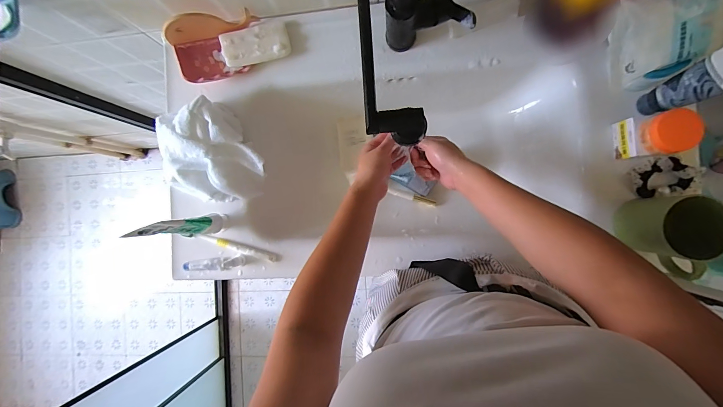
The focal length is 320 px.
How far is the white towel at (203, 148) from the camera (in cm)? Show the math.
Edges: (162, 158), (262, 158)
Physical size ≈ 17.9 cm
Size in the image = 262 - 162 = 100 px
Depth = focal length × physical size / size in the image = 320 × 17.9 / 100 = 57.3 cm
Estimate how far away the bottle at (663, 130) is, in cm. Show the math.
Edges: (612, 139), (705, 126)
Physical size ≈ 13.5 cm
Size in the image = √((705 - 612)² + (139 - 126)²) = 94 px
Depth = focal length × physical size / size in the image = 320 × 13.5 / 94 = 46.0 cm
